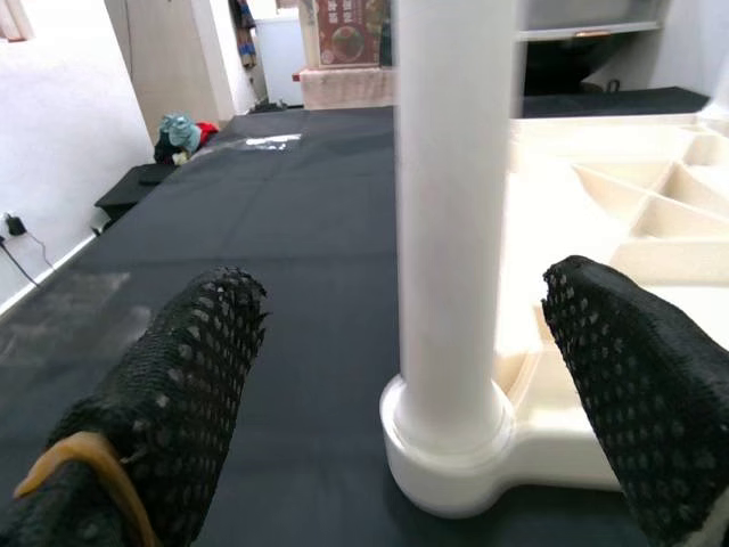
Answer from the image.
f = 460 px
Using depth, how far is point (707, 282) from the leg at (449, 218)?
A: 43.0 centimeters B: 76.0 centimeters C: 24.3 centimeters D: 13.8 centimeters

C

Depth to point (359, 74), please.
A: 27.2 centimeters B: 243.5 centimeters C: 117.3 centimeters D: 56.5 centimeters

C

Which is closer to the camera if you compare point (435, 33) and the leg at (449, 218)?
A: the leg at (449, 218) B: point (435, 33)

B

Where along the depth axis is point (119, 484), counting from the camera?
A: 2.9 centimeters B: 5.5 centimeters

B

Does the camera see point (286, 480) from a shorter distance than point (707, 282)?
A: Yes B: No

A

Which is farther from the spot the photo was taken from, point (365, 65) or point (435, 307)?
A: point (365, 65) B: point (435, 307)

A

